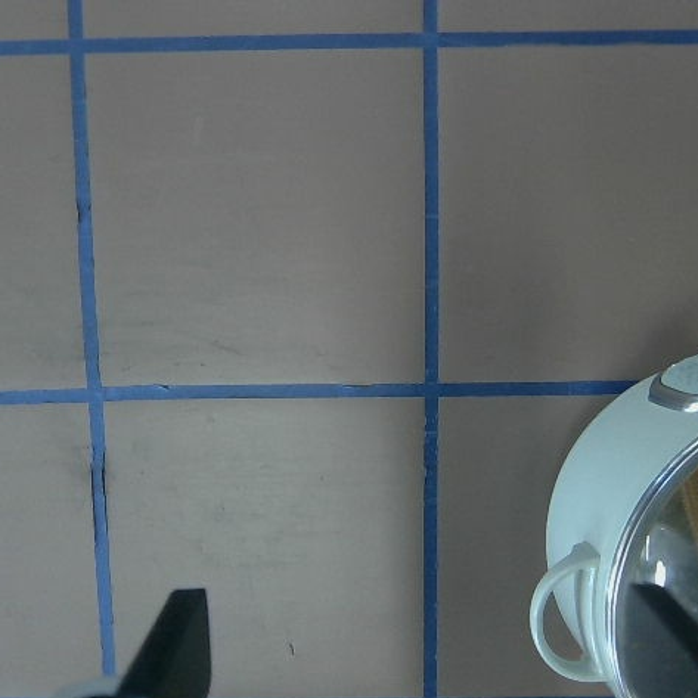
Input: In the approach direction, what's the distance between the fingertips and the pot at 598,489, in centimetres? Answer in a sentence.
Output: The forward distance from the fingertips along the approach axis to the pot at 598,489 is 23.8 centimetres.
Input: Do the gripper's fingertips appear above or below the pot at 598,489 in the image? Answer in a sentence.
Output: In the image, the gripper's fingertips are below the pot at 598,489.
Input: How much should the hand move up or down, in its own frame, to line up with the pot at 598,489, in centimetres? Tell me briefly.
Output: Move the gripper 4.6 centimetres down.
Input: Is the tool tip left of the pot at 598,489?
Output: Yes
